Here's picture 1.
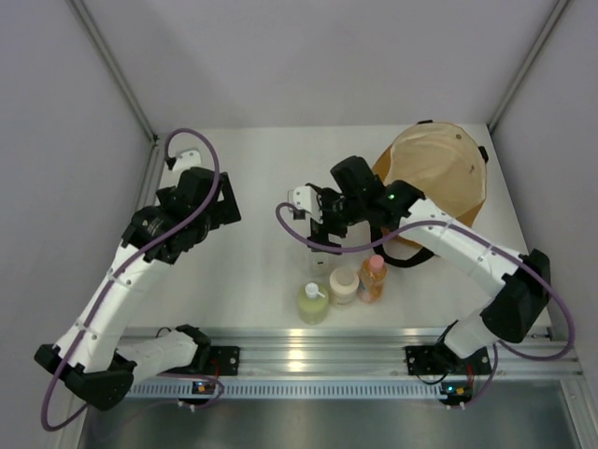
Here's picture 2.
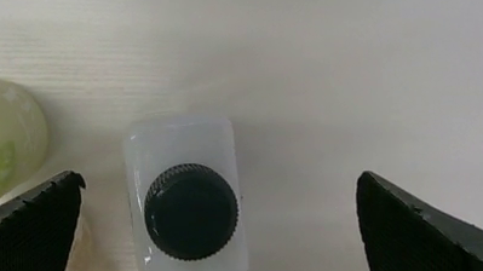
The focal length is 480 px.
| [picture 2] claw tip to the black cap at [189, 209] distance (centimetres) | 2.8 |
